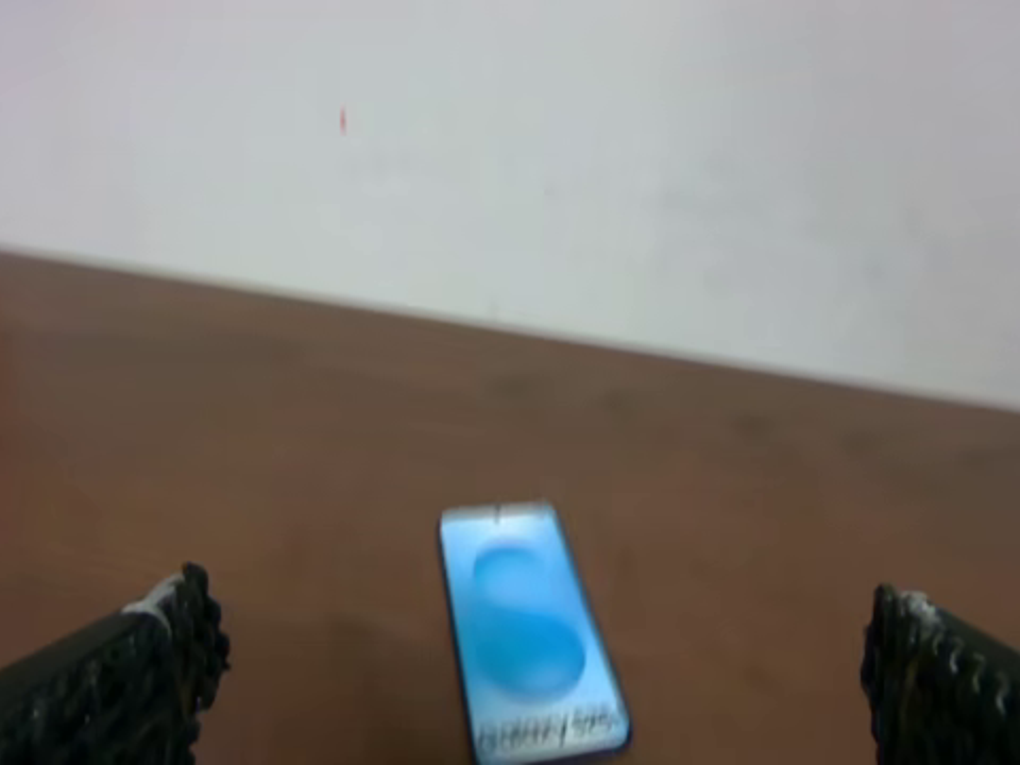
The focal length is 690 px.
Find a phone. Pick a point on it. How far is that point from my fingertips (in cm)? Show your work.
Where the fingertips would meet: pixel (542, 627), depth ~ 9.5 cm
Phone: pixel (540, 691), depth ~ 33.1 cm
Ahead = object depth - fingertip depth = 33.1 - 9.5 = 23.6 cm
Right of the fingertips ~ -0.3 cm
Down from the fingertips ~ 11.5 cm
Straight-line distance = sqrt(ahead**2 + right**2 + down**2) = sqrt(23.6**2 + (-0.3)**2 + 11.5**2) = 26.3 cm
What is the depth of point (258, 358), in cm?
55.5
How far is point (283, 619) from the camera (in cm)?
35.3
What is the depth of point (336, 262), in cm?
63.3
